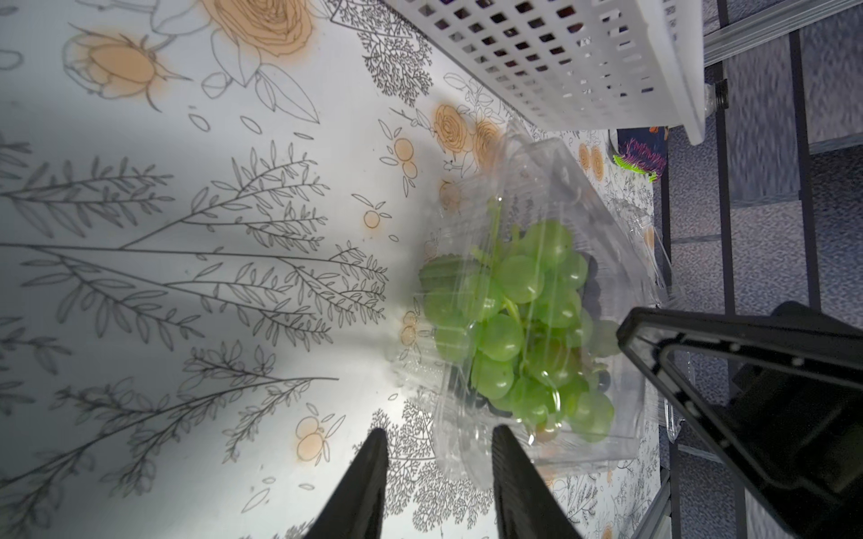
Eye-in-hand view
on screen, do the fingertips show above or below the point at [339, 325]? The fingertips appear below the point at [339, 325] in the photo.
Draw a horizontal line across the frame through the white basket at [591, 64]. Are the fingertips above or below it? The fingertips appear below the white basket at [591, 64] in the frame.
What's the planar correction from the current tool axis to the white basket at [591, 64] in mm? 79 millimetres to the right and 105 millimetres up to line up with the white basket.
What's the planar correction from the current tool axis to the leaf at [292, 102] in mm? 58 millimetres to the left and 89 millimetres up to line up with the leaf at [292, 102].
